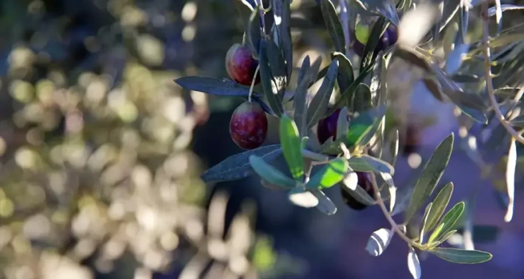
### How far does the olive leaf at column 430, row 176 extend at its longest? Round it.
2 in

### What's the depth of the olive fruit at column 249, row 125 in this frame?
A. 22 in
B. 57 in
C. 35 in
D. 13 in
D.

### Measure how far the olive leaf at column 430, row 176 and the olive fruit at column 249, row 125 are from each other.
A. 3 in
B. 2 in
A.

